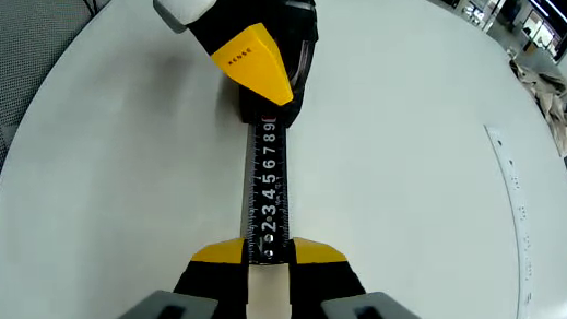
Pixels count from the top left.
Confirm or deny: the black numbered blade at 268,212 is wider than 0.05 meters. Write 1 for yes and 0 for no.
0
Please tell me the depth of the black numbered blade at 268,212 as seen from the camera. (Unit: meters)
0.120 meters
